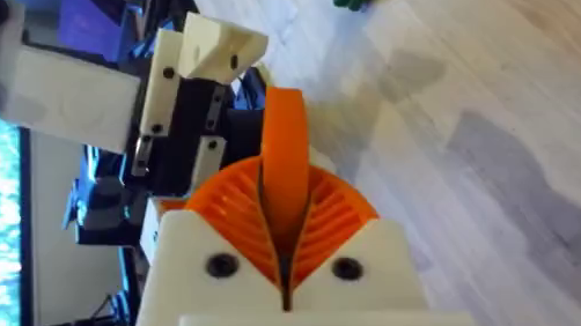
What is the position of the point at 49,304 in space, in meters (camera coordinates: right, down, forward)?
(-1.614, 0.948, 2.800)

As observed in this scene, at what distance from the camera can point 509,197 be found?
27.4 cm

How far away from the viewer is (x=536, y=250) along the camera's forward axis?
0.261 meters

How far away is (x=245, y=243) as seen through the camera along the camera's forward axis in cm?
14.9

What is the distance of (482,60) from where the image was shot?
0.288 metres

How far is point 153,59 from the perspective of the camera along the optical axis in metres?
0.274

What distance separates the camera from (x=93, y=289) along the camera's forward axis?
2.955 m

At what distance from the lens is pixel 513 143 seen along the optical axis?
272 mm

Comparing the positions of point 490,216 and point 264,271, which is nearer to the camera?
point 264,271

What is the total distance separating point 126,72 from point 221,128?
0.080m

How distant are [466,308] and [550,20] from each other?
7.68 inches

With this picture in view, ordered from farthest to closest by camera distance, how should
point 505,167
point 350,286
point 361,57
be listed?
point 361,57 → point 505,167 → point 350,286

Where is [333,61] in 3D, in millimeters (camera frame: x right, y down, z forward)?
(43, -102, 424)

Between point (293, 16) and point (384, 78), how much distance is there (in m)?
0.172

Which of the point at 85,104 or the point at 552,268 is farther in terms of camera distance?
the point at 85,104

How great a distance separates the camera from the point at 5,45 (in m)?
0.276

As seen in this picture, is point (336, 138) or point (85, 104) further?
point (336, 138)

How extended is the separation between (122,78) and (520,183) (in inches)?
10.77

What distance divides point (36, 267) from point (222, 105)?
3.129 m

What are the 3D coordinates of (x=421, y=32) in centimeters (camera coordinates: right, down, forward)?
(10.2, -10.2, 33.0)

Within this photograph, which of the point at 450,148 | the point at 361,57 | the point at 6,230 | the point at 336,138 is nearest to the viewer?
the point at 450,148

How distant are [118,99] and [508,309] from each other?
297mm

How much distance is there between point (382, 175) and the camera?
0.370 m
